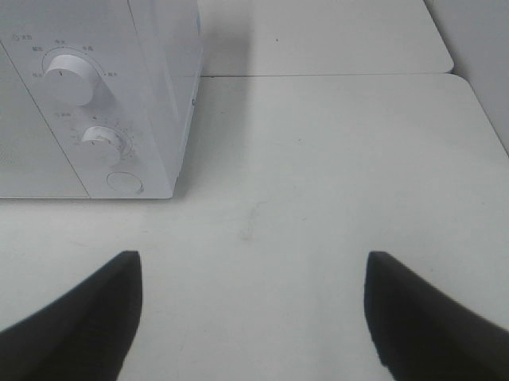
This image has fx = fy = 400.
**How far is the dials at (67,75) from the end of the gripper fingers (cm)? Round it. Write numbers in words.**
twenty-five centimetres

